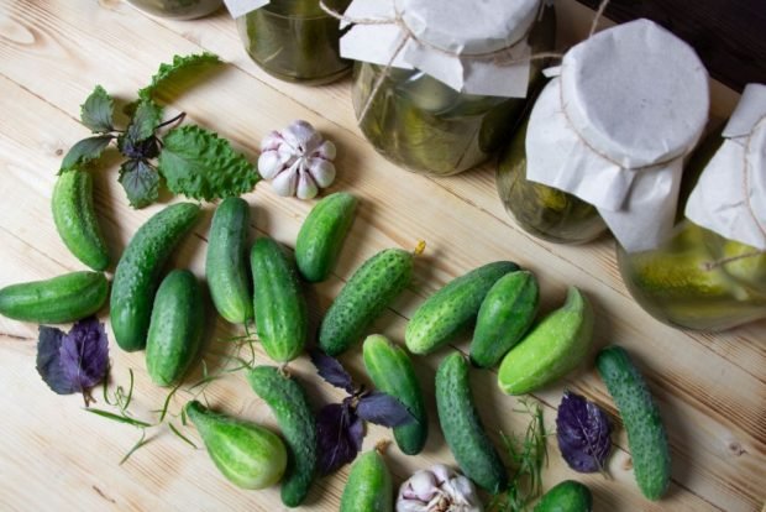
1. Measured side to side, is the whole garlic head near column 297, row 161 larger than 9 centimeters? Format: JSON
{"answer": false}
2. If you measured the bumpy cucumber near column 638, row 421 with a tape, what would you get along its longest side? Answer in cm. Format: JSON
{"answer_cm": 11.2}
3. What's the grasp width for the purple basil leaf near column 583, row 433? Answer in cm. Format: JSON
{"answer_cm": 3.9}
4. What's farther from the viewpoint: the bumpy cucumber near column 638, row 421 or the white cloth jar cover near column 620, row 126? Format: JSON
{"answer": "bumpy cucumber"}
